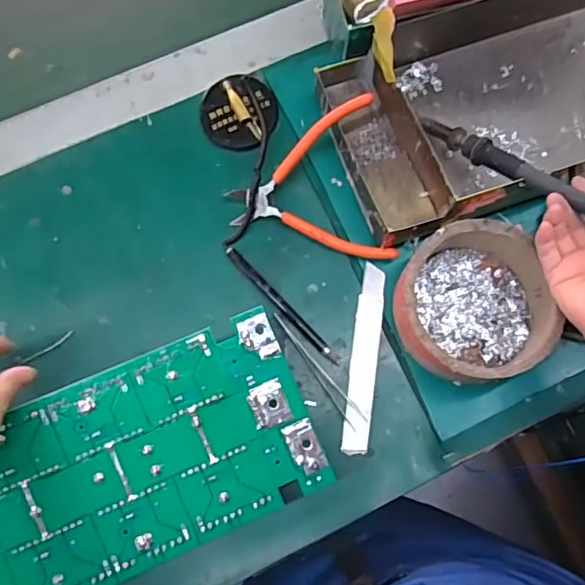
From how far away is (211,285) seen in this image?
18.46 inches

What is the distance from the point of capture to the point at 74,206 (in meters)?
0.484

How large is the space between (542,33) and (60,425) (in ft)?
1.733

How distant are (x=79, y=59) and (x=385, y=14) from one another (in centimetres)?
28.6

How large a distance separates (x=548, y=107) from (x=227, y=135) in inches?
11.47

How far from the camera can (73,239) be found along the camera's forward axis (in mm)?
479

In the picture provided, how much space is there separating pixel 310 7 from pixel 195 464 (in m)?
0.424

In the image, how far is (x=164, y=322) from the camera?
46.1 cm

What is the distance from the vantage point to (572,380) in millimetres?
439

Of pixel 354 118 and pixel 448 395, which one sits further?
pixel 354 118

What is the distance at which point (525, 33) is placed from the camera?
0.501 meters

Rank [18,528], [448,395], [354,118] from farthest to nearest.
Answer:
[354,118], [448,395], [18,528]

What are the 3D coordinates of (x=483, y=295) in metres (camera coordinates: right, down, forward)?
(0.161, 0.003, 0.451)

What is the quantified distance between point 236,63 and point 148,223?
0.171 metres

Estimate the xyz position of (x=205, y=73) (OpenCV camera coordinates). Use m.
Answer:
(-0.079, -0.200, 0.512)

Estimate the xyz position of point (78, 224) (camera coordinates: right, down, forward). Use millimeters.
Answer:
(-184, -58, 481)

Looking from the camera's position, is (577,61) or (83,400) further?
(577,61)

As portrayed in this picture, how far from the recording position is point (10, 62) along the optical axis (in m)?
0.522

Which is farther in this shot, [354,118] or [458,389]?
[354,118]

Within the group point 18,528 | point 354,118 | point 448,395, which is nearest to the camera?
point 18,528

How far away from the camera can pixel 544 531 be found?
1.018m

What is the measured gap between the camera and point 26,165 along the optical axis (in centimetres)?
49.4

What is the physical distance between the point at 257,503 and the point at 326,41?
16.08 inches
